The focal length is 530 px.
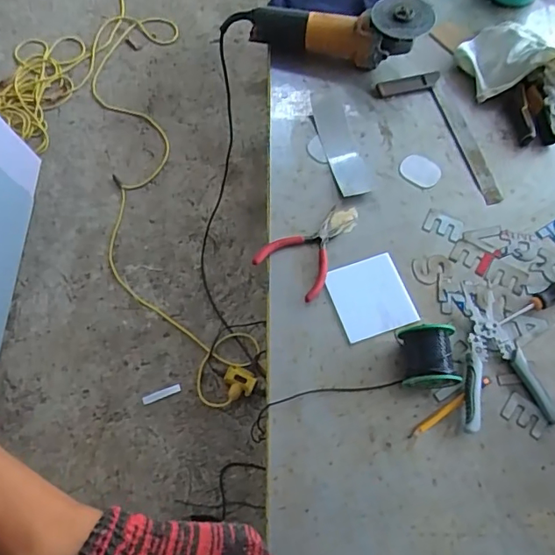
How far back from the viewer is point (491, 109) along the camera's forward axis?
0.881 metres

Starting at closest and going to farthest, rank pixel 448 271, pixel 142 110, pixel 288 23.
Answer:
pixel 448 271 → pixel 288 23 → pixel 142 110

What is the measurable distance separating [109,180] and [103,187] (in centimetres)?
2.9

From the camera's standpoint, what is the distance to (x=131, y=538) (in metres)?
0.253

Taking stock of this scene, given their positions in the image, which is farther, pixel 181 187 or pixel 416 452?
pixel 181 187

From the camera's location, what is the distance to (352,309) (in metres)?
0.718

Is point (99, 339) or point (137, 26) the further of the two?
point (137, 26)

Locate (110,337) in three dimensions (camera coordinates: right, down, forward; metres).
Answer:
(-0.456, 0.163, 1.455)

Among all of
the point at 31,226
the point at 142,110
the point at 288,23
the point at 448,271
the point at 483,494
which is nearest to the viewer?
the point at 483,494

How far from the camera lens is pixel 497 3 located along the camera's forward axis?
98.2 cm

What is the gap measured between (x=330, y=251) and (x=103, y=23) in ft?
5.047

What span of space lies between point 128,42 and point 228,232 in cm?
82.1

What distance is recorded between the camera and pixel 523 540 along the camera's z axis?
2.012ft

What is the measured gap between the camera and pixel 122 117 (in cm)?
175.4

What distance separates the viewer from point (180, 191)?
1.655m

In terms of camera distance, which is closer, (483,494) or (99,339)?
(483,494)

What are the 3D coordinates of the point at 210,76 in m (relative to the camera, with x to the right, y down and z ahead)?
(-0.229, -0.689, 1.827)

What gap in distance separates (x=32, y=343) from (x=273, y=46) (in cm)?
102.4

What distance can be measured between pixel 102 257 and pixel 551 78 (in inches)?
47.62

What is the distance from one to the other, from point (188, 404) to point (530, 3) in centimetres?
116.7

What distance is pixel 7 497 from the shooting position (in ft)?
0.864

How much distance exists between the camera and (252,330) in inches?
58.20

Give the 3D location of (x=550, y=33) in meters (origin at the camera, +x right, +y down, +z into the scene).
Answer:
(0.468, -0.418, 0.916)
